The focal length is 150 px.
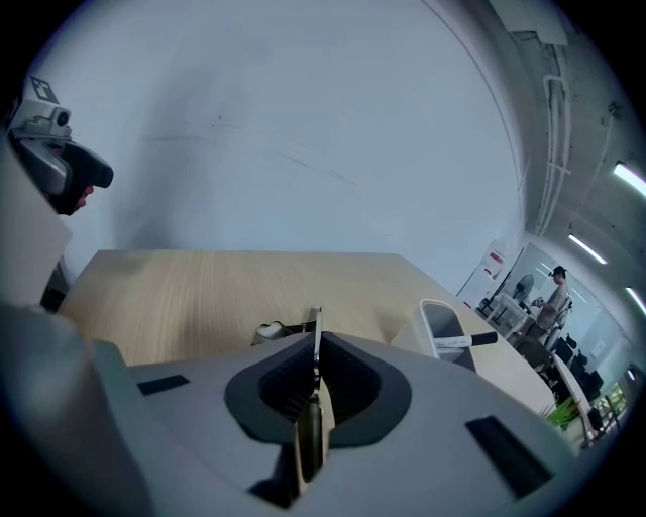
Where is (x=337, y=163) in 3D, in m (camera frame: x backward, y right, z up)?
(-0.475, 0.054, 0.323)

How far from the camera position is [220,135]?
1.073 ft

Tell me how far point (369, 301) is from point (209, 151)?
23.62 inches

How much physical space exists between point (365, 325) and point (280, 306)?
14.8 cm

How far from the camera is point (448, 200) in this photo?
0.731 m

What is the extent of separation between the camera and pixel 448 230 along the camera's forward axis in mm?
873

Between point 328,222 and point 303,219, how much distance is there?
100 millimetres

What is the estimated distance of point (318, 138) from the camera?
41.6 cm

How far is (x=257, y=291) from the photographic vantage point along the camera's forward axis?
0.234 m

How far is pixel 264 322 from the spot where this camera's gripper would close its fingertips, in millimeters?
115

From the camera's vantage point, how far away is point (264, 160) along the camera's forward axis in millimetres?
406

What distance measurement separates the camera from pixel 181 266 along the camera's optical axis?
0.682 ft

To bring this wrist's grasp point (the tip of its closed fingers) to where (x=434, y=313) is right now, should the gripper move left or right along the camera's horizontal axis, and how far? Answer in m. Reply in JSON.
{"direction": "right", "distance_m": 0.186}

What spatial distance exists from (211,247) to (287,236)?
0.287m

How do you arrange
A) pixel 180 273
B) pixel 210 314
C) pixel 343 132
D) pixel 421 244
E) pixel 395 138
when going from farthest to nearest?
pixel 421 244 → pixel 395 138 → pixel 343 132 → pixel 180 273 → pixel 210 314

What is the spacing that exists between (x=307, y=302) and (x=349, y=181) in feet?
1.515

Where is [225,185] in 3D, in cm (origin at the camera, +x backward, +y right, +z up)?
(-40.6, -30.2, 22.5)

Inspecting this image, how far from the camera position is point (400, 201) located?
0.631 meters

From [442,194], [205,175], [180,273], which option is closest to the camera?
[180,273]

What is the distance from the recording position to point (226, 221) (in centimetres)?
46.4

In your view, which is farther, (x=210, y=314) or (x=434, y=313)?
(x=434, y=313)

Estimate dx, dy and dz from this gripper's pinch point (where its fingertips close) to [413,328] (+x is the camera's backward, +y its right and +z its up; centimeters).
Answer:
(-7.7, 13.5, -4.7)

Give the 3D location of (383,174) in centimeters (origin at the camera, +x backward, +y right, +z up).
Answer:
(-54.1, 24.3, 33.1)

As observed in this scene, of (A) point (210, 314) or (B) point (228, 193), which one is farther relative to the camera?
(B) point (228, 193)

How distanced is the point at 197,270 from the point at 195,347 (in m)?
0.143

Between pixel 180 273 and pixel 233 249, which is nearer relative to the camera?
pixel 180 273

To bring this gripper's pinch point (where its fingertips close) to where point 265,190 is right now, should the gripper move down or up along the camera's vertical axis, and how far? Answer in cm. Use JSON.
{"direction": "up", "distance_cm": 26.9}
